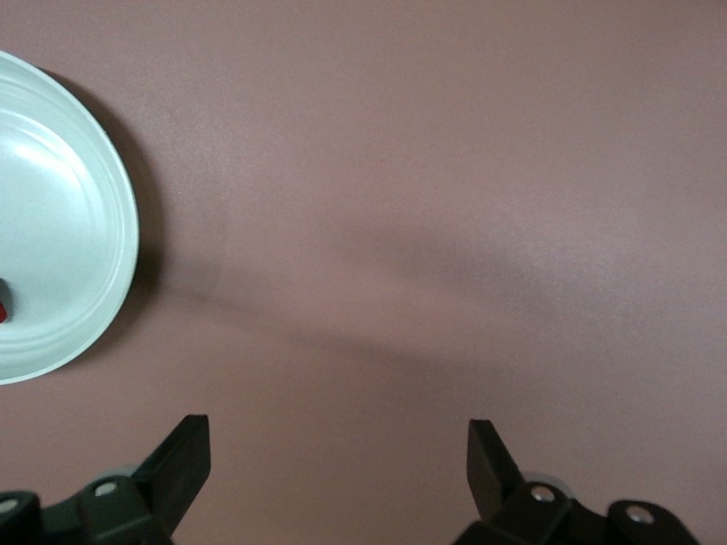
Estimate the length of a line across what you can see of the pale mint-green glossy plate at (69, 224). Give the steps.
Physical size: about 15.7 cm
Edge pixels: (69, 93), (69, 360)
Size in pixels = 360 - 93 = 267 px
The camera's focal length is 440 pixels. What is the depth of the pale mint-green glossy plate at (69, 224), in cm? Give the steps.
Distance from the camera = focal length * physical size / size in pixels = 440 * 15.7 / 267 = 25.9 cm
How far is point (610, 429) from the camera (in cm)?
33.2
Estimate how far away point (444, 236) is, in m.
0.299
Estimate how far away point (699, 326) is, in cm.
32.4
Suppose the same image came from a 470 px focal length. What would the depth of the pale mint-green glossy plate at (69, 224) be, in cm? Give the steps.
Distance from the camera = focal length * physical size / size in pixels = 470 * 15.7 / 267 = 27.6 cm
